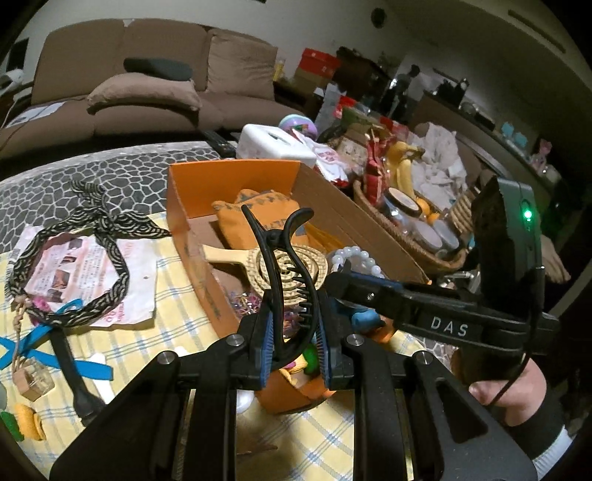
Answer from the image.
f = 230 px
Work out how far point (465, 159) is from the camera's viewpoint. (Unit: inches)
47.1 inches

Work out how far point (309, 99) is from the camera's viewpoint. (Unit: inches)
53.9 inches

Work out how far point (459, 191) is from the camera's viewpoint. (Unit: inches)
47.3 inches

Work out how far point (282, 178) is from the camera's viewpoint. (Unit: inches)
15.7 inches

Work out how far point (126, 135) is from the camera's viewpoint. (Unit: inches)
26.9 inches

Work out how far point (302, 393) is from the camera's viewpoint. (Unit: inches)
4.6 inches

